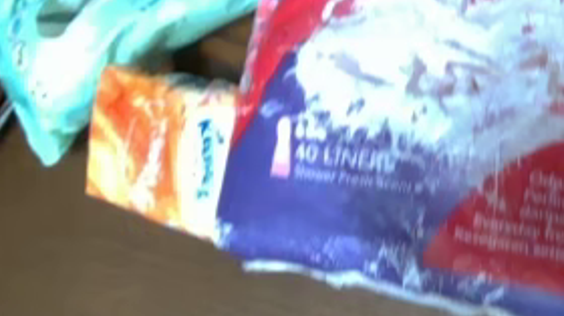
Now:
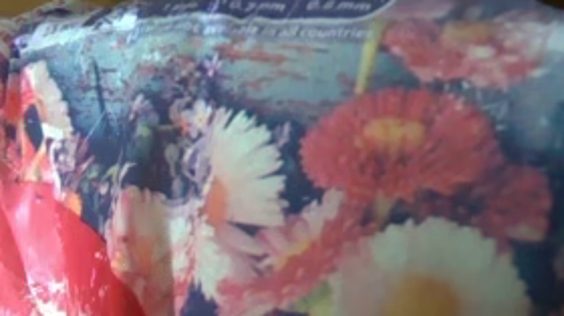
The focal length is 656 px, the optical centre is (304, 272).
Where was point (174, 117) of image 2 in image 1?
out of view
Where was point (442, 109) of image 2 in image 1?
out of view
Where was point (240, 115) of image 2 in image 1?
out of view
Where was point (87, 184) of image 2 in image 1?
out of view
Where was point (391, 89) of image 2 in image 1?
out of view
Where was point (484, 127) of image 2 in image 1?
out of view
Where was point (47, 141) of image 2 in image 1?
out of view
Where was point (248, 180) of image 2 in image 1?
out of view
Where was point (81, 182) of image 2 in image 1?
out of view
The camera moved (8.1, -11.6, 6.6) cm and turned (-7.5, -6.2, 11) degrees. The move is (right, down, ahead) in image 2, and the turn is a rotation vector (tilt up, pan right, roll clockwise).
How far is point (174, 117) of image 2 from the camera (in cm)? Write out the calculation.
Match in image 1: out of view, so can't triangulate
Depth ≈ 7.0 cm
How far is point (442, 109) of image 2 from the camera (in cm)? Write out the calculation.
Match in image 1: out of view, so can't triangulate
Depth ≈ 6.1 cm
